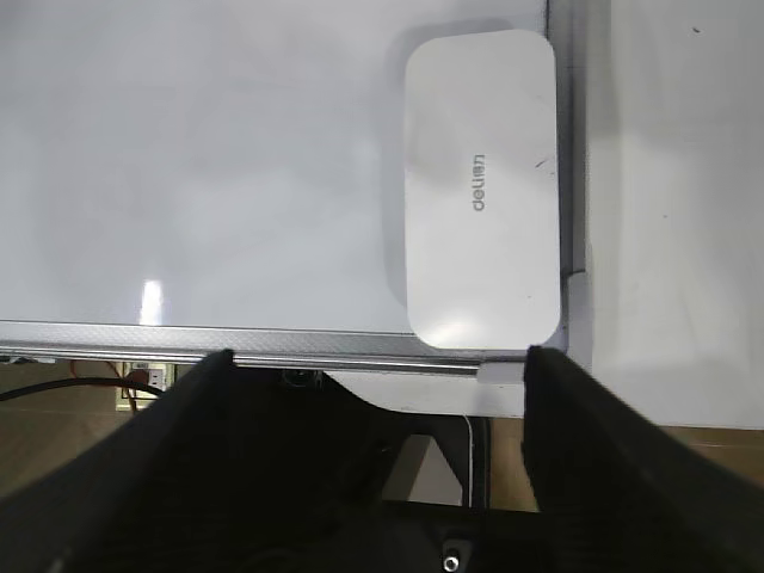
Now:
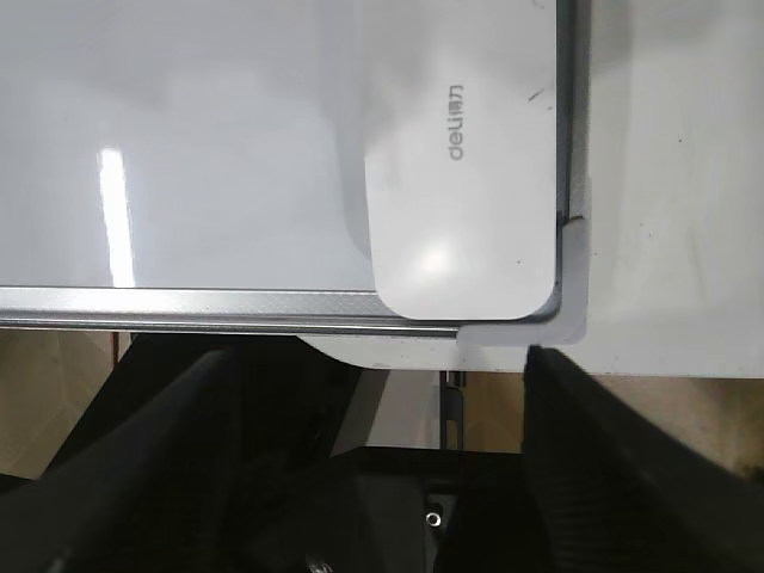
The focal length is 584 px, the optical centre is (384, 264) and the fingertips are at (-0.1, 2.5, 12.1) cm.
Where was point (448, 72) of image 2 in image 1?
[472, 144]
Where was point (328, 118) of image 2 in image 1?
[372, 192]
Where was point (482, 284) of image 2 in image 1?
[498, 317]
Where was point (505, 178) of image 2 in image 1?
[517, 225]
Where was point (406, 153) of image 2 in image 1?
[437, 205]
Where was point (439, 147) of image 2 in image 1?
[465, 201]
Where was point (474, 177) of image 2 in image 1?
[492, 226]
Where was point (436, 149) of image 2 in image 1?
[461, 203]
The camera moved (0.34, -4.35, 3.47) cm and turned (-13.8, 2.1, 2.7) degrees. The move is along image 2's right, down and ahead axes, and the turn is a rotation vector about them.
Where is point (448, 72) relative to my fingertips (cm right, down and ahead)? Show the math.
In image 1: (472, 144)
Lens distortion: small
Without the rotation = (472, 144) rotated by (13.8, -2.1, -2.7) degrees = (447, -16)
Disparity in y = -16 − 72 = -88 px
Pixels from centre = -16 − 264 = -280 px
Depth = (focal length × move down − pixels from centre × move ahead) / disparity = (584 × (-4.35) − (-280) × 3.47) / (-88) = (-2540.4 − (-971.6)) / (-88) = -1568.8 / (-88) = 17.8 cm
Right of the camera = (x − centre x) × depth / focal length = (448 − 384) × 17.8 / 584 = 2.0 cm
Down from the camera = (y − centre y) × depth / focal length = (72 − 264) × 17.8 / 584 = -5.9 cm
From the fingertips = (right, down, depth) − fingertips = (2.0, -5.9, 17.8) − (-0.1, 2.5, 12.1) = (2.1, -8.4, 5.7) cm
If I closed now, would that point be between the fingertips? no
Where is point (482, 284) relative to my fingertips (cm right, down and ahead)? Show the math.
In image 1: (498, 317)
Lens distortion: small
Without the rotation = (498, 317) rotated by (13.8, -2.1, -2.7) degrees = (476, 171)
Disparity in y = 171 − 284 = -113 px
Pixels from centre = 171 − 264 = -93 px
Depth = (focal length × move down − pixels from centre × move ahead) / disparity = (584 × (-4.35) − (-93) × 3.47) / (-113) = (-2540.4 − (-322.71)) / (-113) = -2217.69 / (-113) = 19.6 cm
Right of the camera = (x − centre x) × depth / focal length = (482 − 384) × 19.6 / 584 = 3.3 cm
Down from the camera = (y − centre y) × depth / focal length = (284 − 264) × 19.6 / 584 = 0.7 cm
From the fingertips = (right, down, depth) − fingertips = (3.3, 0.7, 19.6) − (-0.1, 2.5, 12.1) = (3.4, -1.8, 7.5) cm
If I closed now, would that point be between the fingertips? no
